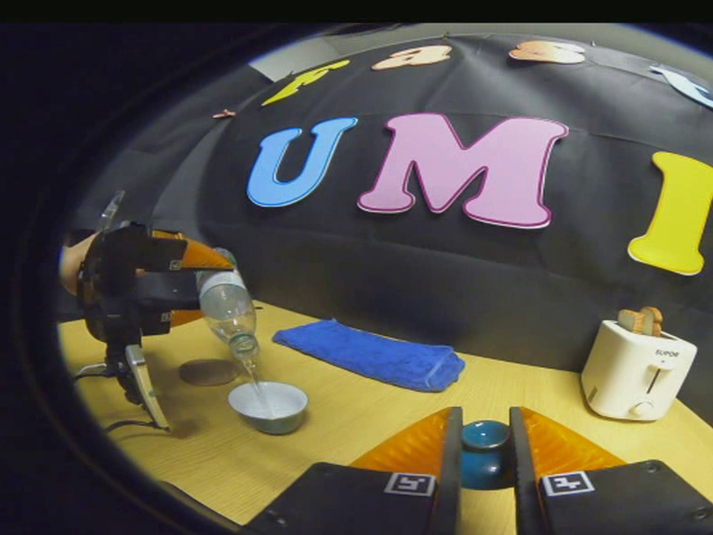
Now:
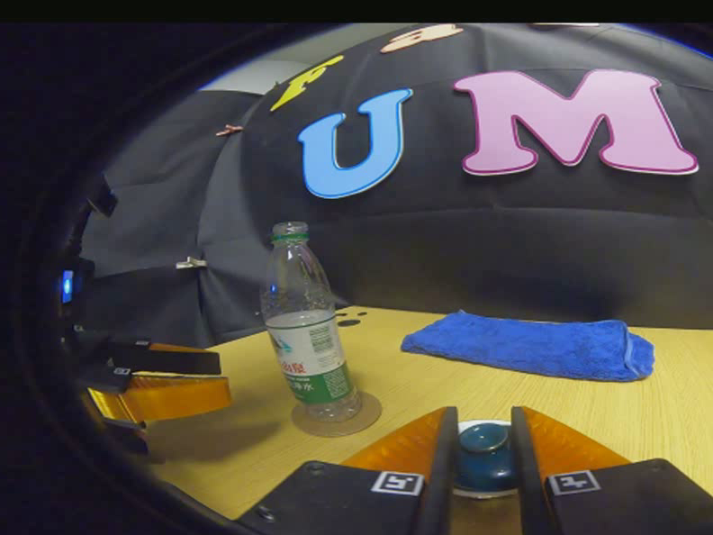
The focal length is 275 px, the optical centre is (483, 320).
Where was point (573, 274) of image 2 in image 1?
[417, 303]
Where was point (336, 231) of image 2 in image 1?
[254, 234]
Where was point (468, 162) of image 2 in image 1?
[363, 198]
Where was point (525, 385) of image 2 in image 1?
[341, 380]
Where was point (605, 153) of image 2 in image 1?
[468, 204]
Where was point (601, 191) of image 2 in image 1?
[456, 237]
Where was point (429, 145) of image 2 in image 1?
[345, 175]
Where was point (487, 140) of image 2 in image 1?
[383, 180]
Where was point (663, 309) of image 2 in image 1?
[495, 343]
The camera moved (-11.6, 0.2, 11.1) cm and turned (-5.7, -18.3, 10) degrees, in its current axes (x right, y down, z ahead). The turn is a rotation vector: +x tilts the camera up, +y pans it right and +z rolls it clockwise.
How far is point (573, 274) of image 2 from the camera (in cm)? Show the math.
Match in image 1: (417, 303)
Lens distortion: too large to triangulate
Depth ~ 42.5 cm
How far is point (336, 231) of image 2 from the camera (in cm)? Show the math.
Match in image 1: (254, 234)
Lens distortion: too large to triangulate
Depth ~ 53.3 cm
